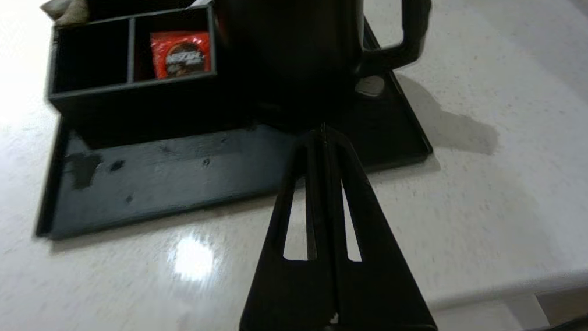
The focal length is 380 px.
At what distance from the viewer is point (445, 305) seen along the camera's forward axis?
28.7cm

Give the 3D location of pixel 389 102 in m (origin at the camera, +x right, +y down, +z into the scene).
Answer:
(0.096, -0.063, 0.377)

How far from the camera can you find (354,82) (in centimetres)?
36.0

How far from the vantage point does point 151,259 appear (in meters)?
0.308

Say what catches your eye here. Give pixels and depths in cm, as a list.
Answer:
- handle [411, 9]: 27.2 cm

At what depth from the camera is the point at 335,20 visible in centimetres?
28.5

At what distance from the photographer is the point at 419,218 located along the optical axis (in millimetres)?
319

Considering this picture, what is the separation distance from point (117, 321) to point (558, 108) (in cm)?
44.1

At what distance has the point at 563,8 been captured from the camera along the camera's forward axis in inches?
17.68

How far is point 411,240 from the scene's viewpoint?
1.014 feet

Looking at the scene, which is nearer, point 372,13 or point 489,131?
point 489,131

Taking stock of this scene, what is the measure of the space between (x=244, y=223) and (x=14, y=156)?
24.5 centimetres

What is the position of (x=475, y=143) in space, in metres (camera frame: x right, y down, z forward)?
(0.171, -0.020, 0.355)

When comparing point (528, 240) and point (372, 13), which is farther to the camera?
point (372, 13)

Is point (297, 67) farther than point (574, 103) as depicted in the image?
No

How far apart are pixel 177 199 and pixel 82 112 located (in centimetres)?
12.6

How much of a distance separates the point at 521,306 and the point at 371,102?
22.2 cm

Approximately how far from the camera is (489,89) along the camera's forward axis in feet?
1.284
